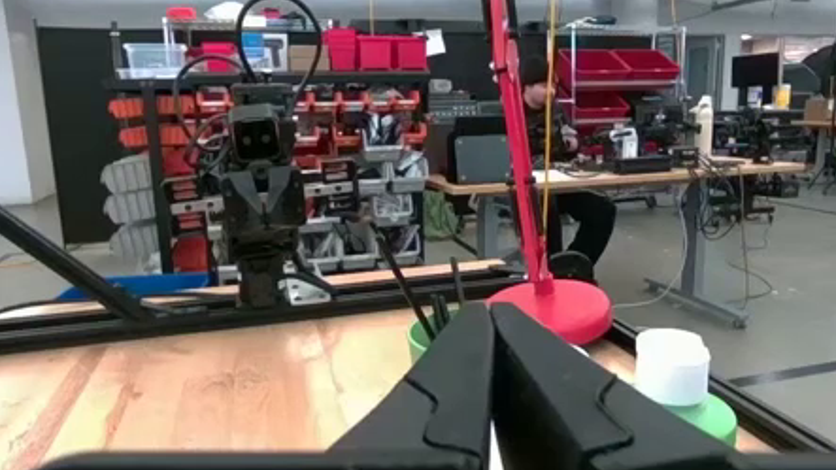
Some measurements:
Relative to the gripper's fingertips, the white cap located at x=672, y=352 is positioned 8.3cm right, 7.3cm down and 10.4cm forward.
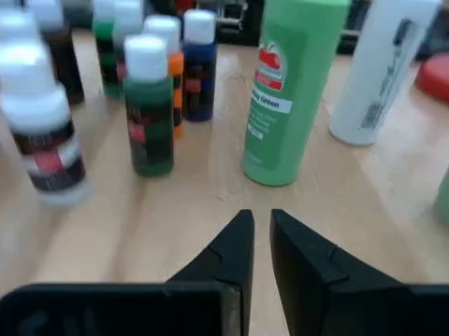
Relative to the gripper's fingertips, the taller white bottle located at x=398, y=21 is positioned 11.9cm right, 8.1cm up and 16.4cm forward.
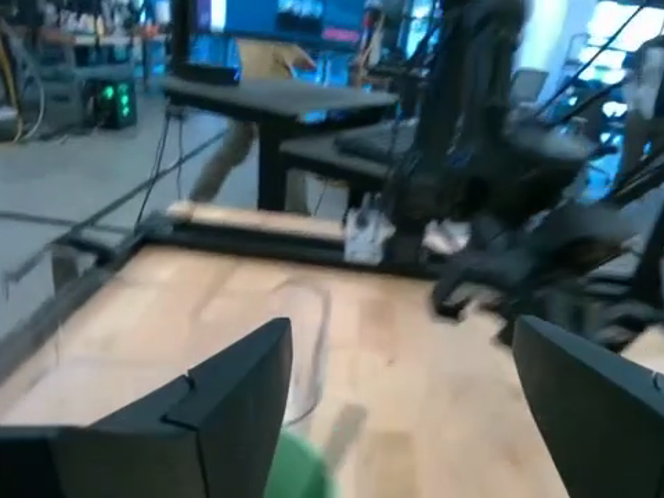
Relative to the gripper's fingertips, the green cup is positioned 3.7cm left, 11.3cm down and 6.1cm forward.
